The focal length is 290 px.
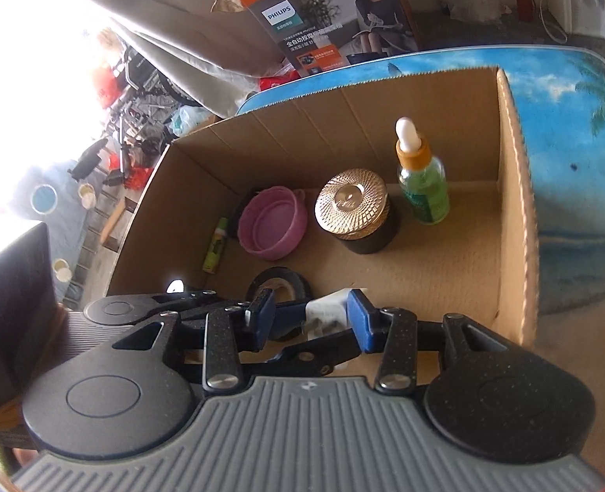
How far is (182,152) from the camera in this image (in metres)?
0.30

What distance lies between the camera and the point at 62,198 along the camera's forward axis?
163.1cm

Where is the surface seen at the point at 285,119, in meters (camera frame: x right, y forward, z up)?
(-0.014, 0.218, 0.100)

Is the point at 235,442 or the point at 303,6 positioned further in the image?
the point at 303,6

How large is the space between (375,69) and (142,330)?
1.326ft

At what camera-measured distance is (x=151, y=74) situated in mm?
1313

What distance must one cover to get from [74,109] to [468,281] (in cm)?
254.0

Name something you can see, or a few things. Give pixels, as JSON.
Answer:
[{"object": "plug", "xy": [327, 311]}]

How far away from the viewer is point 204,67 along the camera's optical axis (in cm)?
108.2

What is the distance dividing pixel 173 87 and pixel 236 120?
1588 millimetres

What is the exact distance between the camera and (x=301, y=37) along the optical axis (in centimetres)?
79.1

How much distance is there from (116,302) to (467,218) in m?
0.27

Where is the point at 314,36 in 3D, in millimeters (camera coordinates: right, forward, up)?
(35, 783, 682)

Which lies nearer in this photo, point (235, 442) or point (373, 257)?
point (235, 442)

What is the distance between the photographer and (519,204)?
0.10m

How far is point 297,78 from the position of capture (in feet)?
3.58

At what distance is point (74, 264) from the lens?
178.4 cm

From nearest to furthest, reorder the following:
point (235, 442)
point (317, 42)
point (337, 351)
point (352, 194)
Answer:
point (235, 442)
point (337, 351)
point (352, 194)
point (317, 42)
